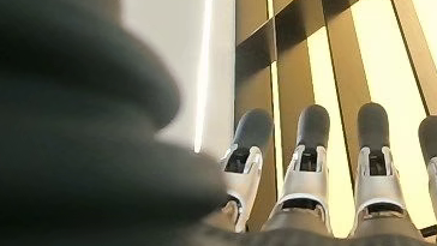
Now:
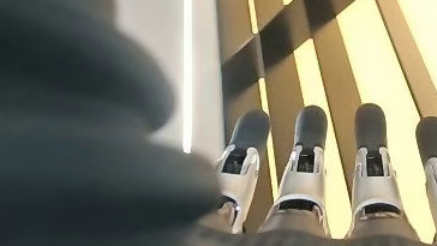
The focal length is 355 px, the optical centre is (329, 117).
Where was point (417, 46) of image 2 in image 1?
[425, 33]
